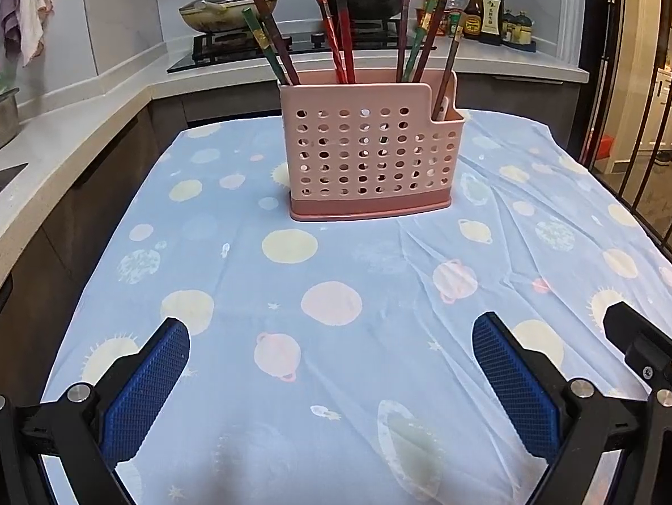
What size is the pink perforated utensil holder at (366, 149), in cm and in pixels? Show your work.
Physical size ≈ 15.8 cm
Edge pixels: (370, 69), (377, 217)
Size in the image = √((377 - 370)² + (217 - 69)²) = 148 px
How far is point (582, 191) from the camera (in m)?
0.402
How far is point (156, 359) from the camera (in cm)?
8.5
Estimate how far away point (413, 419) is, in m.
0.195
